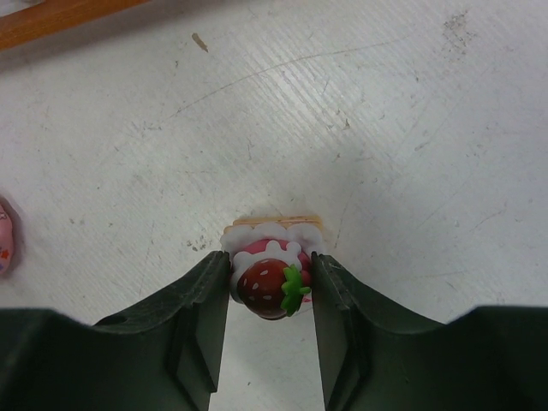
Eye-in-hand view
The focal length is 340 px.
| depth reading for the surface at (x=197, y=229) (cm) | 20 |
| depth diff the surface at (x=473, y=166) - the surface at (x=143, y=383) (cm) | 11 |
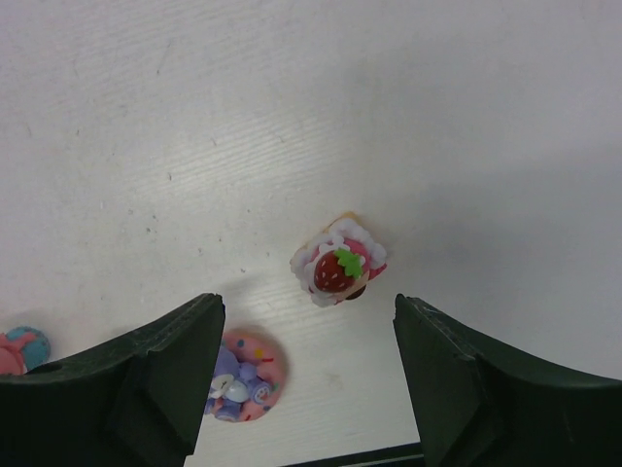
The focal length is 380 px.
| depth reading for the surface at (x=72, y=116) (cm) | 26 |
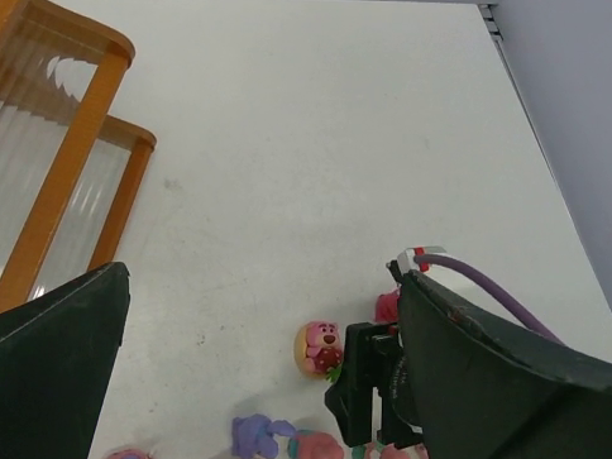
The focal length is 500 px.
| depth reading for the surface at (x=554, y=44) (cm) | 87 |
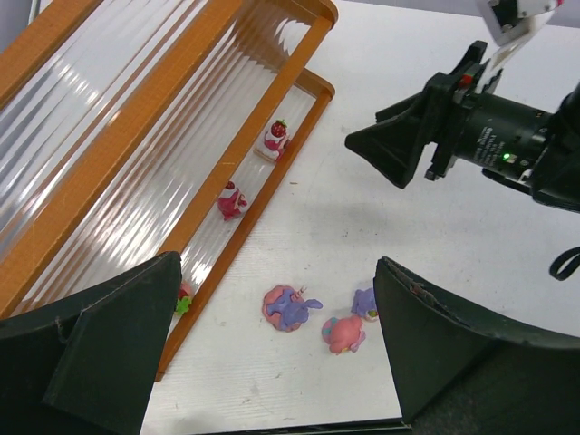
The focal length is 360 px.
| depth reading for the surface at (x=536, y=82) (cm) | 68 |
